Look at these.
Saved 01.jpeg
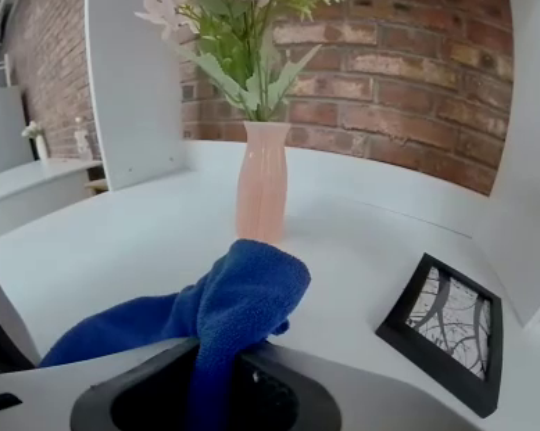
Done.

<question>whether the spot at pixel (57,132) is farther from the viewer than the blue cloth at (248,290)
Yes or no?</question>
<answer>Yes.</answer>
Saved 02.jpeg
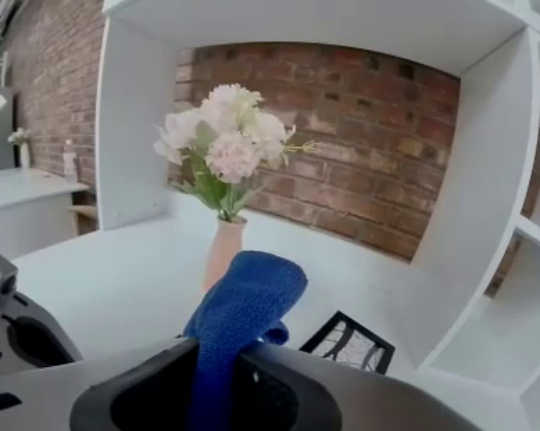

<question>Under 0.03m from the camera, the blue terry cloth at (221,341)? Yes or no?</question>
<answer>No.</answer>
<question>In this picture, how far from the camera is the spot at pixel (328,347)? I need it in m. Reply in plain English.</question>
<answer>Somewhere near 0.27m.</answer>
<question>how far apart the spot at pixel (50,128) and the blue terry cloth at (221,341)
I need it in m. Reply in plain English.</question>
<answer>Somewhere around 1.67m.</answer>
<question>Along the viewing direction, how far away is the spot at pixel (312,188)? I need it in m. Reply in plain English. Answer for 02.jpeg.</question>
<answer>0.57m, roughly.</answer>
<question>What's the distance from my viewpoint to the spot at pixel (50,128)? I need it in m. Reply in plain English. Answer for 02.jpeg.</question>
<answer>I'd say 0.83m.</answer>
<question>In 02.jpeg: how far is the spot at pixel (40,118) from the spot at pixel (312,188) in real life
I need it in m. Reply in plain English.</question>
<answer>It's about 1.79m.</answer>
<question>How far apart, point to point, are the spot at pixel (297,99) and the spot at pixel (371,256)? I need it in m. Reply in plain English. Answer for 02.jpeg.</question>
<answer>It's about 0.42m.</answer>
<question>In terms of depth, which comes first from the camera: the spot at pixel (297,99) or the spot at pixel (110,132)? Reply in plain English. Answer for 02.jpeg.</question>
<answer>The spot at pixel (110,132) is closest.</answer>
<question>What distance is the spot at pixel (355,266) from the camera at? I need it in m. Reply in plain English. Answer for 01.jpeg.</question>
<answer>It's 0.23m away.</answer>
